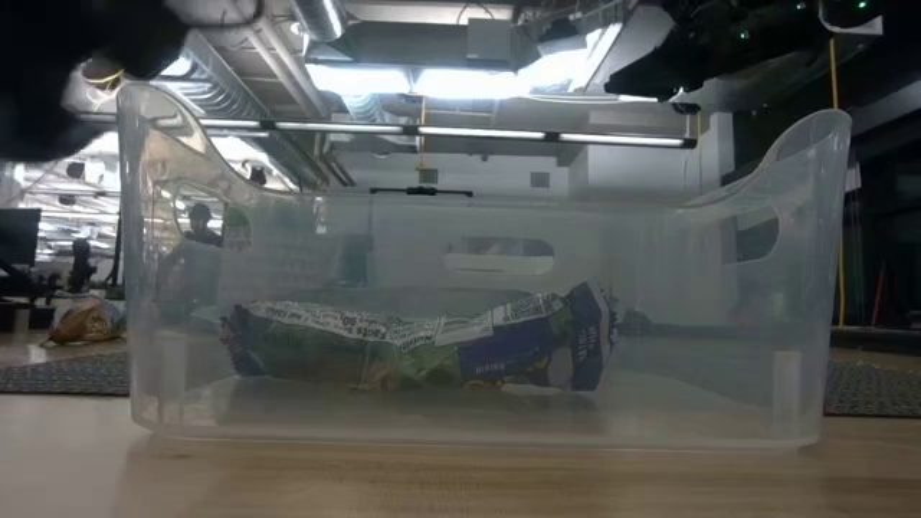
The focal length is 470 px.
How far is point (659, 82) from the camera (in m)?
0.49
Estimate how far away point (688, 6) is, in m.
0.49
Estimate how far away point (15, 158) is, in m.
0.22
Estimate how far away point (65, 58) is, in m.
0.23
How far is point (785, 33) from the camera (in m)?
0.48
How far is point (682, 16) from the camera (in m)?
0.52
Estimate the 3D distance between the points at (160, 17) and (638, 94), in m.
0.47
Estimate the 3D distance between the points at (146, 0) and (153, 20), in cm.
1.2
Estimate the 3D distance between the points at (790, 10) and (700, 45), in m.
0.11
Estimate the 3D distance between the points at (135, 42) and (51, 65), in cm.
7.1
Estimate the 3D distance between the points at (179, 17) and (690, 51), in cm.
44.6
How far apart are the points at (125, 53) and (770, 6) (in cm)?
57.9
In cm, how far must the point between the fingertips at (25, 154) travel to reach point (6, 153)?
0.7
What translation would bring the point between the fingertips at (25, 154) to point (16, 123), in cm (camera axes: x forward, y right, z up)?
-0.8, 0.3, 1.3
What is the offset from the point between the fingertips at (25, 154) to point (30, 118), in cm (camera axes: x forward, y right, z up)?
-0.3, 0.6, 1.6
